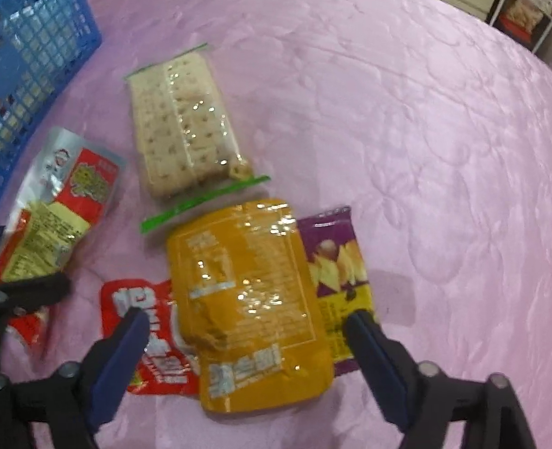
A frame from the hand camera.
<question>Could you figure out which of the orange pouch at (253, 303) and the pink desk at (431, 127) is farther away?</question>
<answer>The pink desk</answer>
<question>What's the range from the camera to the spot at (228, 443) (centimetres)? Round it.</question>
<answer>9 cm</answer>
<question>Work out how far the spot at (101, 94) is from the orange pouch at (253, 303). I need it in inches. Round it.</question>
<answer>7 in</answer>
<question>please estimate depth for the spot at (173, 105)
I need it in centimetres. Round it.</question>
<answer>13 cm</answer>
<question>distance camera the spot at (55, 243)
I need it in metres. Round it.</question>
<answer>0.10 m</answer>
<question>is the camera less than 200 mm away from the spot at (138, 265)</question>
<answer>Yes</answer>
